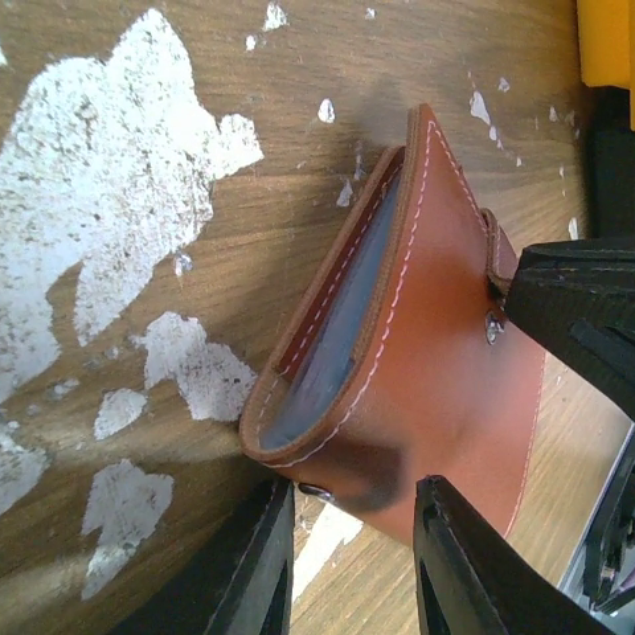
| horizontal and vertical gripper correction for the card holder at pixel (x=398, y=377) (cm) | right by 0.8 and up by 2.6 |
